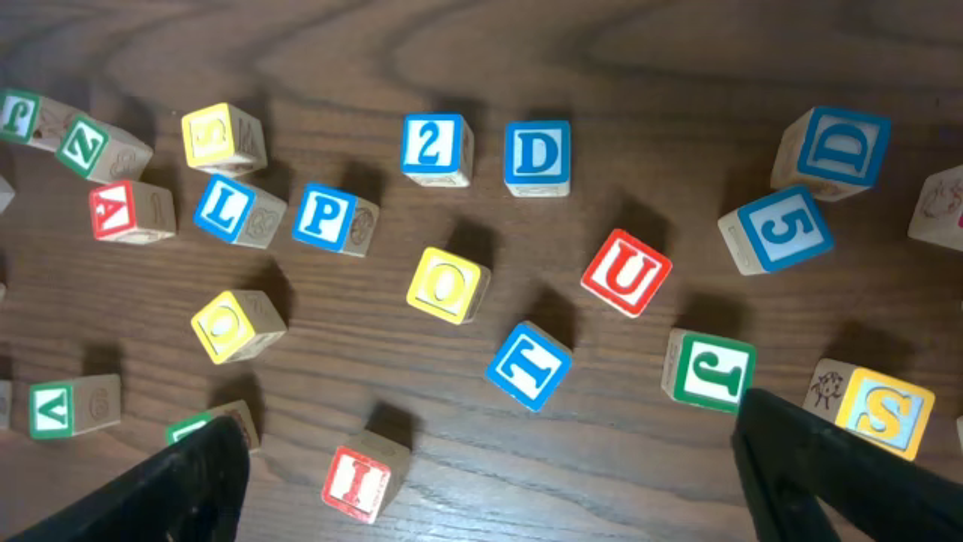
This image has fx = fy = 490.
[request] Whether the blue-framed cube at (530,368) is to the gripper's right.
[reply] yes
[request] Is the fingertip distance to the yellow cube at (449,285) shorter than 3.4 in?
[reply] no
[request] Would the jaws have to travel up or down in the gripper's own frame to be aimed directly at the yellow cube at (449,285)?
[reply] down
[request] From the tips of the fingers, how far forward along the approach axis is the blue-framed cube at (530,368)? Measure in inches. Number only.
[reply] 4.4
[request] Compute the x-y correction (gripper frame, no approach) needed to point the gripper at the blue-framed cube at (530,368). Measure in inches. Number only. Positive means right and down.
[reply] 0.9, 2.5
